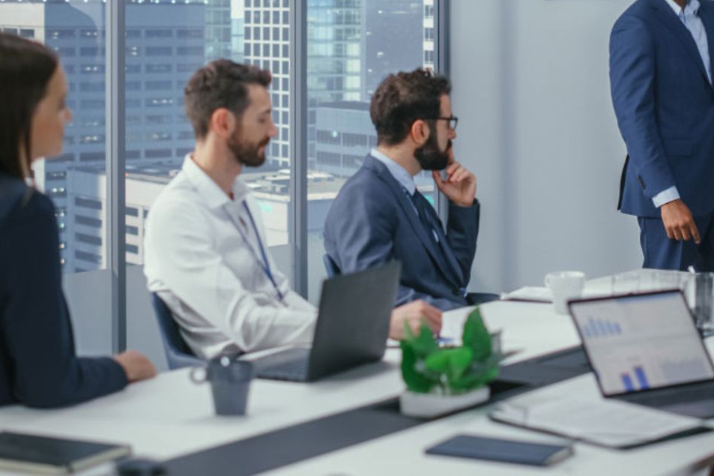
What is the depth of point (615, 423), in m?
2.254
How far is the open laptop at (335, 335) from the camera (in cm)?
261.5
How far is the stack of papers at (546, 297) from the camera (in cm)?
361.5
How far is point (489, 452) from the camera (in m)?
2.068
